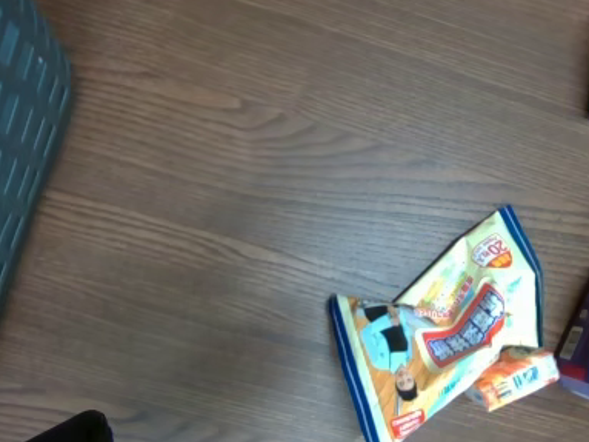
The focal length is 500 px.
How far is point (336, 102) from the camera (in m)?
0.463
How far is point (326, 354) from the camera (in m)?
0.452
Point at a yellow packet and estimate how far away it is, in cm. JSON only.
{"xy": [419, 342], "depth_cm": 42.0}
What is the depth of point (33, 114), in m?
0.357
